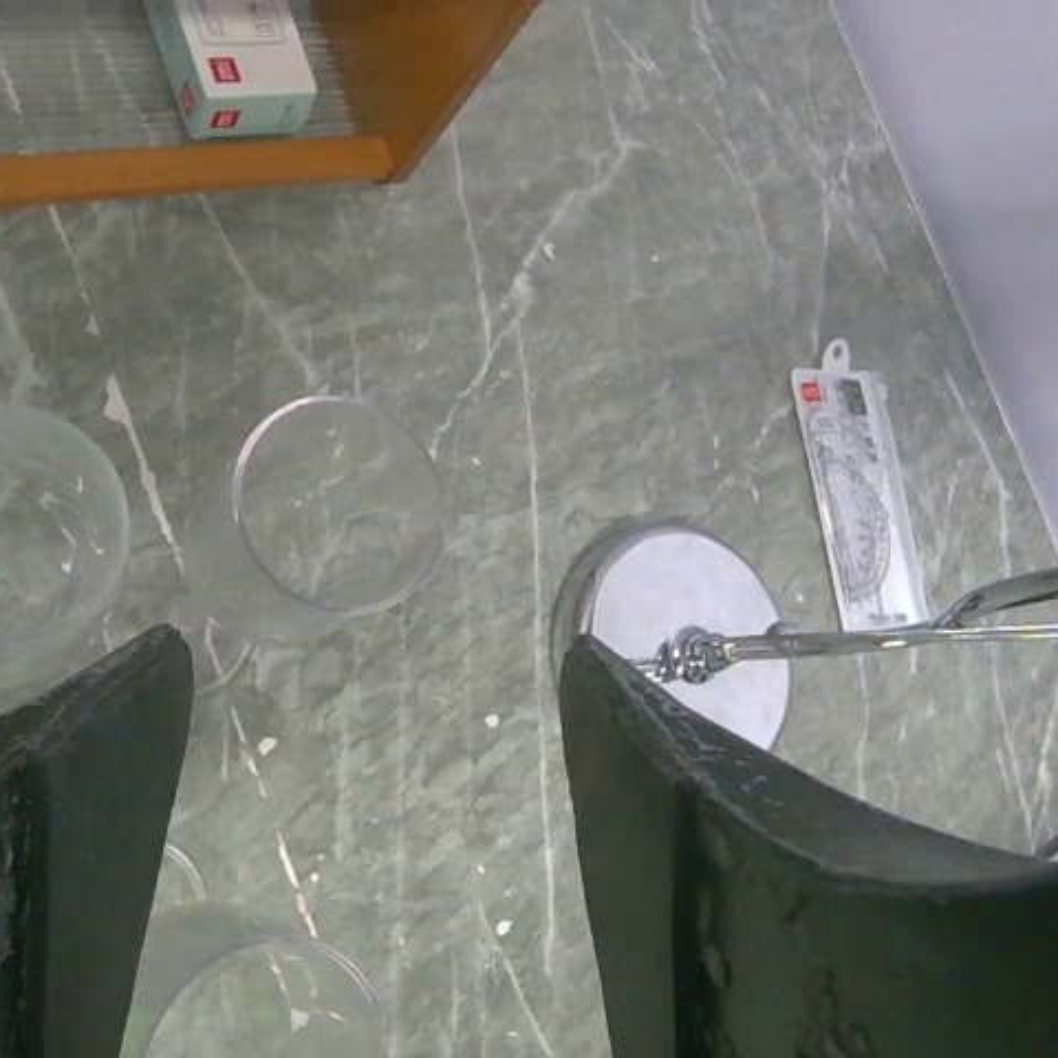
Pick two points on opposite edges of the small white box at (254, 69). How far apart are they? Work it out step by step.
Actual size ≈ 6.4 cm
Edge pixels: (168, 69), (309, 69)
Size in the image = 309 - 168 = 141 px
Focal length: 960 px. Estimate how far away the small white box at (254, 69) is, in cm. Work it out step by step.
Depth = focal length * actual size / size in the image = 960 * 6.4 / 141 = 43.6 cm
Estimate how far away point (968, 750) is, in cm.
59.5
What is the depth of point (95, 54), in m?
0.450
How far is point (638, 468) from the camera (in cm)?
53.2
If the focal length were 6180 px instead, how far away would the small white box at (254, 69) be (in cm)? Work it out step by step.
Depth = focal length * actual size / size in the image = 6180 * 6.4 / 141 = 280.5 cm
